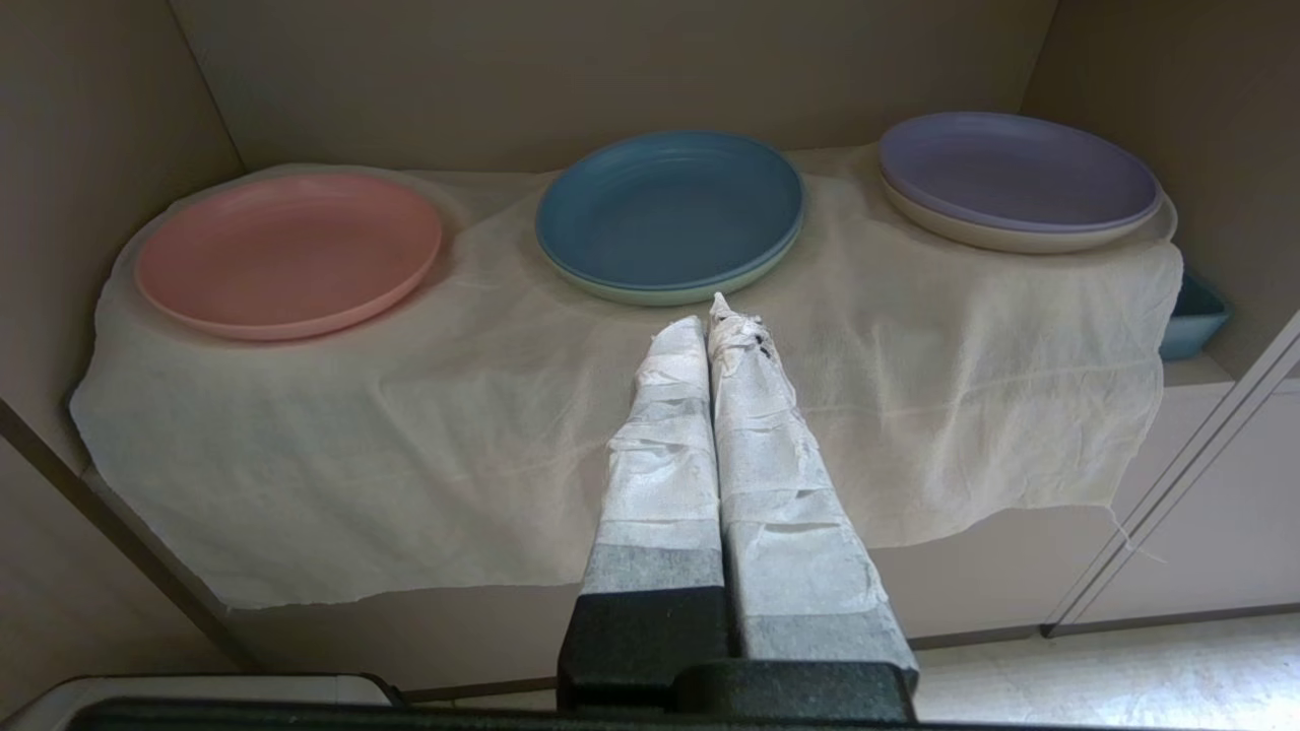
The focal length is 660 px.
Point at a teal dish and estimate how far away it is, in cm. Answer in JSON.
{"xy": [1194, 315], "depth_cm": 46.0}
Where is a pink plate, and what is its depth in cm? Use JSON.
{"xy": [290, 253], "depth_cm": 48.8}
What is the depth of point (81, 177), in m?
0.435
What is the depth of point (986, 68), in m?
0.633
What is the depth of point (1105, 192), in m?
0.484
